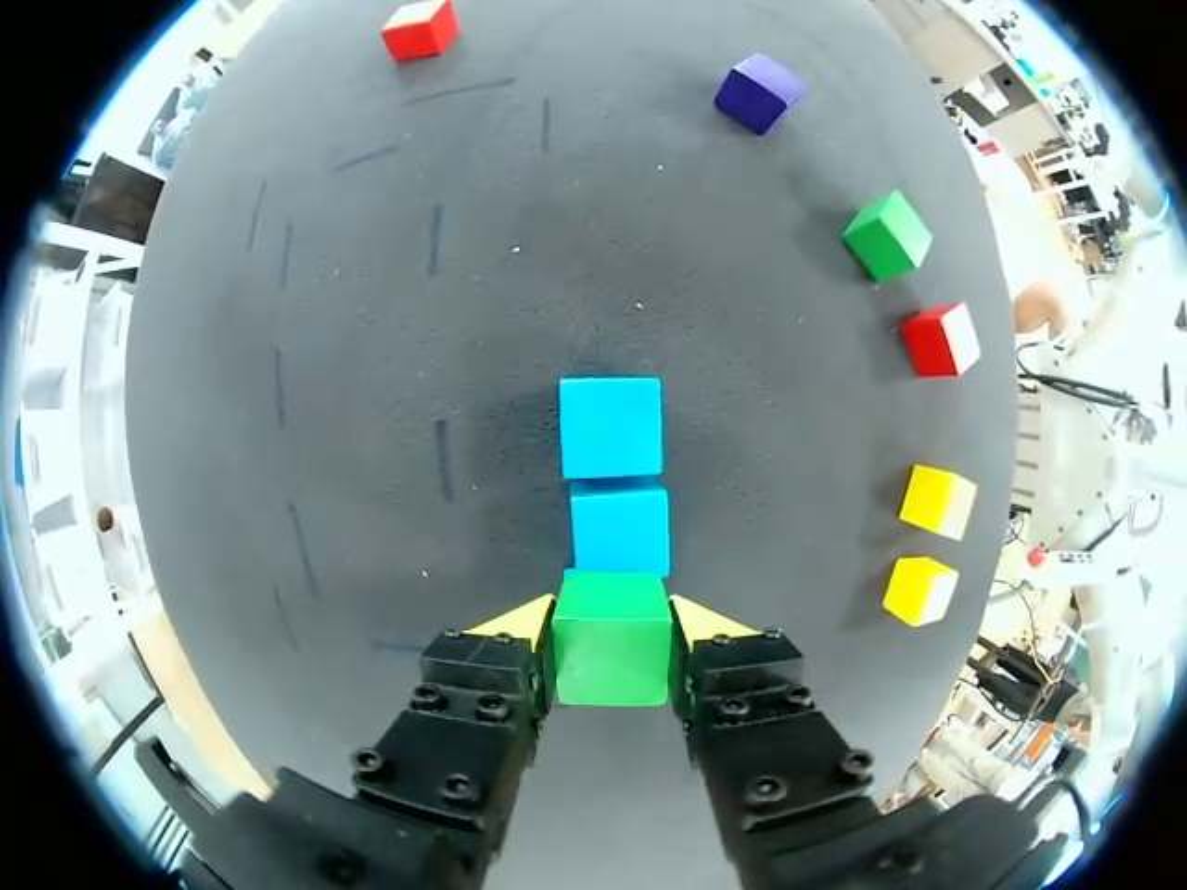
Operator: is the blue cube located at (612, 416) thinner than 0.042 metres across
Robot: yes
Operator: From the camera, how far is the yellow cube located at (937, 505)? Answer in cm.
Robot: 14 centimetres
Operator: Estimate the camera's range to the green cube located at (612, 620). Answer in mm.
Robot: 88 millimetres
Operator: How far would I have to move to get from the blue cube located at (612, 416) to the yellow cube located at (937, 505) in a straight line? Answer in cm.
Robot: 16 centimetres
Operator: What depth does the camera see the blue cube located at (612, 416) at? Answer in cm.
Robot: 11 centimetres
